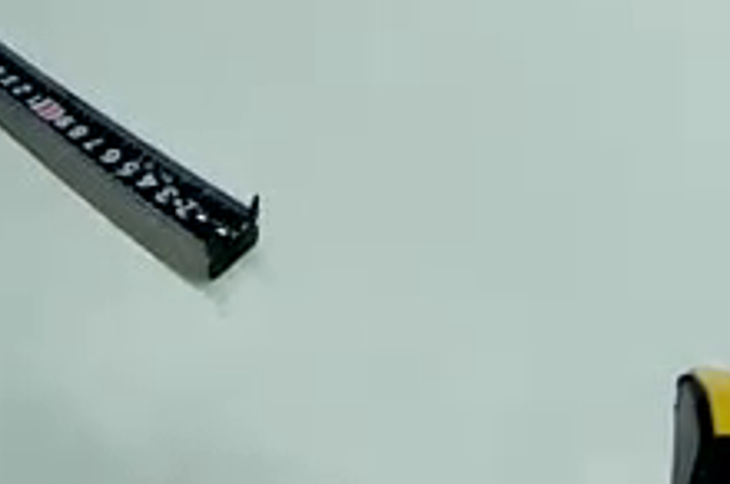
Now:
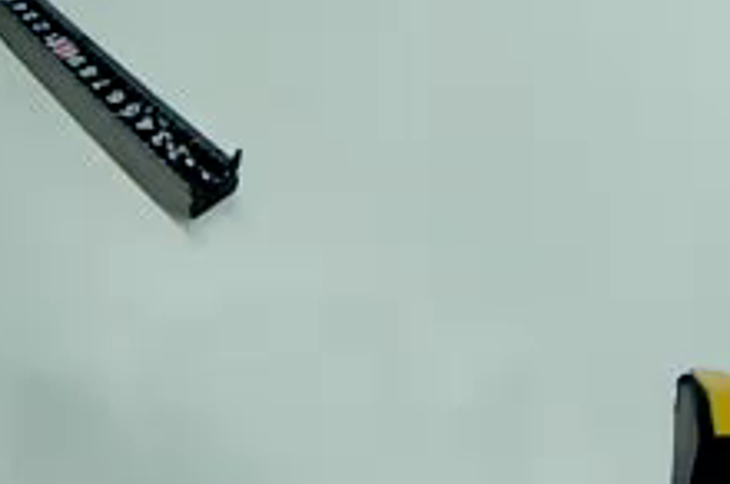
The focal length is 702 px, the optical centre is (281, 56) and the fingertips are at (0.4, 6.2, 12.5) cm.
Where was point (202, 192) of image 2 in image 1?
[220, 250]
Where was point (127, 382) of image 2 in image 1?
[145, 443]
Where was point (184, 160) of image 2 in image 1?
[195, 216]
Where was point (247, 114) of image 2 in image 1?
[252, 161]
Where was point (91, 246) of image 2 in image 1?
[101, 311]
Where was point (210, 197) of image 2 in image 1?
[229, 254]
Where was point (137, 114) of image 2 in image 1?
[137, 172]
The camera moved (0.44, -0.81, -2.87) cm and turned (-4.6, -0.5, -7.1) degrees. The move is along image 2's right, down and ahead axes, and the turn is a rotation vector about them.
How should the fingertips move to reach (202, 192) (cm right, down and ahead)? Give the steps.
Same point in image 1: (220, 250)
Lens distortion: too large to triangulate
Estimated depth ≈ 25.9 cm
Right of the camera = (x - centre x) · depth / focal length = (202 - 281) · 25.9 / 702 = -2.9 cm
Down from the camera = (y - centre y) · depth / focal length = (192 - 56) · 25.9 / 702 = 5.0 cm
Offset = (right, down, depth) - fingertips = (-2.9, 5.0, 25.9) - (0.4, 6.2, 12.5) = (-3.3, -1.2, 13.4) cm
Would the fingertips close on that exact spot? no
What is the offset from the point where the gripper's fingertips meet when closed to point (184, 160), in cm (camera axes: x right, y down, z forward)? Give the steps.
Same point in image 1: (195, 216)
Lens distortion: too large to triangulate
Estimated depth ≈ 26.4 cm
Right of the camera = (x - centre x) · depth / focal length = (184 - 281) · 26.4 / 702 = -3.6 cm
Down from the camera = (y - centre y) · depth / focal length = (160 - 56) · 26.4 / 702 = 3.9 cm
Offset = (right, down, depth) - fingertips = (-3.6, 3.9, 26.4) - (0.4, 6.2, 12.5) = (-4.0, -2.3, 13.9) cm
Would the fingertips close on that exact spot? no
